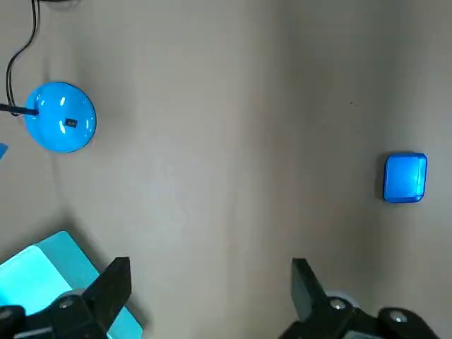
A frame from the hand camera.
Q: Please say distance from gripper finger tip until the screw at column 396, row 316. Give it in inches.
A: 3.6 in.
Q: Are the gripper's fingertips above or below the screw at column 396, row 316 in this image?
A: Above.
